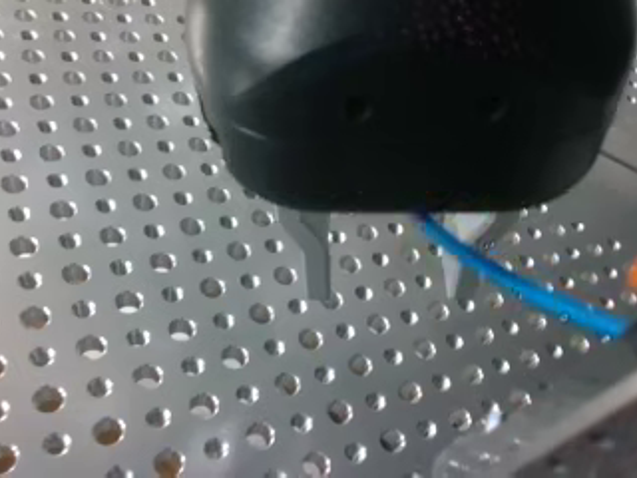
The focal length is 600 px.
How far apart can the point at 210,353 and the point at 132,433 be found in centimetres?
3.5

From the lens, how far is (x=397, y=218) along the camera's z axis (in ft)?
0.862

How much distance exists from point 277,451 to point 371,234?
0.102 meters

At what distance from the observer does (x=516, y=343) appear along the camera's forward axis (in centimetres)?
23.9

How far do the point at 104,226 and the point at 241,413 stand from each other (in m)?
0.085

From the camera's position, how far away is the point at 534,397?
224 mm

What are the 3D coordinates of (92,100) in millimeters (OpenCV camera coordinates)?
(-94, -57, 258)

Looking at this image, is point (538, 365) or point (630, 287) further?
point (630, 287)

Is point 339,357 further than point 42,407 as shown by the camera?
Yes

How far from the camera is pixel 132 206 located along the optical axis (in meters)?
0.231

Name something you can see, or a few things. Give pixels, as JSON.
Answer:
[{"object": "blue cable", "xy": [524, 291]}]

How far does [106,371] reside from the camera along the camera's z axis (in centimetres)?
19.1

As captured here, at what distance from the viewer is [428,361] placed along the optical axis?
0.223m

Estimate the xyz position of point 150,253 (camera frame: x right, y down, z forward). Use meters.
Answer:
(-0.060, 0.005, 0.220)

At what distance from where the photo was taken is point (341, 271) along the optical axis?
0.238 metres

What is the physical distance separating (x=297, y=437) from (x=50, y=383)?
0.077m

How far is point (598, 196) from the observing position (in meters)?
0.312

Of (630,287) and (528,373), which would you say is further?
(630,287)
